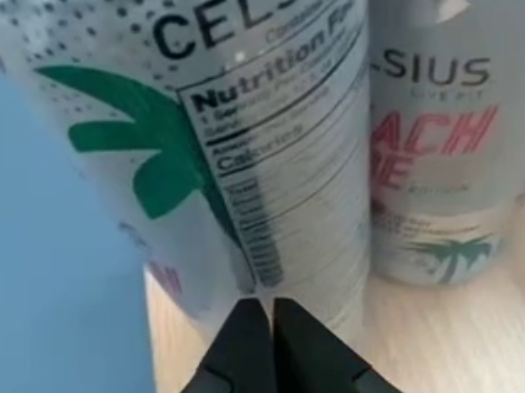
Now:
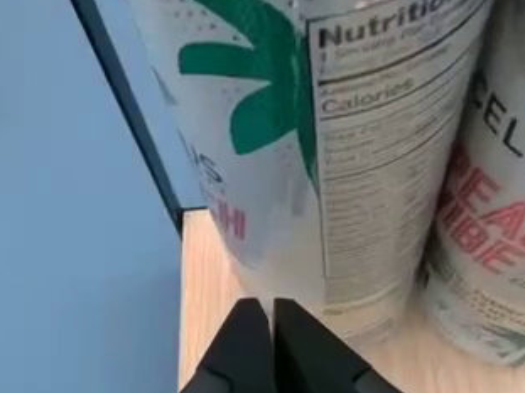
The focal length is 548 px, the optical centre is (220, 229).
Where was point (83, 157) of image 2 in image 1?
[40, 181]
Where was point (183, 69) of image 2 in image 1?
moved
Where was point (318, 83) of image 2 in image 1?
moved
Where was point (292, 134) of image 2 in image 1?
moved
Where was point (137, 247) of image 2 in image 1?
[102, 253]
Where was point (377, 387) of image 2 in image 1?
on the gripper
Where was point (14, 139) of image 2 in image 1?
out of view
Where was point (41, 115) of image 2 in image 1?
out of view
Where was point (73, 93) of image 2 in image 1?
[22, 126]
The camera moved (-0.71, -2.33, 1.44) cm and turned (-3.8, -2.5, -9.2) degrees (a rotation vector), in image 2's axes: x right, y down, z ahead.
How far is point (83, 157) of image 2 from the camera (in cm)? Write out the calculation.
Match in image 1: (40, 181)
Lens distortion: small
Without the rotation = (40, 181) rotated by (3.8, 2.5, 9.2) degrees = (77, 119)
Shift in y = 119 - 157 = -38 px
Pixels from centre = 119 - 229 = -110 px
Depth = (focal length · move down - pixels from centre · move ahead) / shift = (548 · (-2.33) - (-110) · 1.44) / (-38) = (-1276.84 - (-158.4)) / (-38) = -1118.44 / (-38) = 29.4 cm
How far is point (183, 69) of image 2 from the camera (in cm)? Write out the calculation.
Match in image 1: it moved, so can't triangulate
Estimated depth ≈ 7.5 cm
